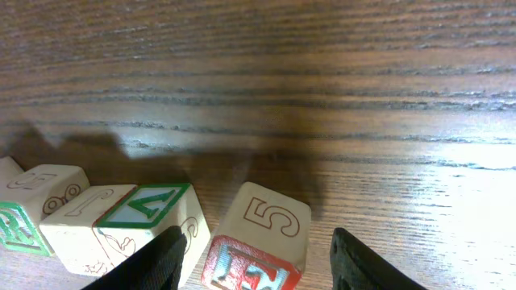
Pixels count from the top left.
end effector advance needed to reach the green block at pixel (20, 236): 1.8 centimeters
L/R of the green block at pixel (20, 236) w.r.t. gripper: left
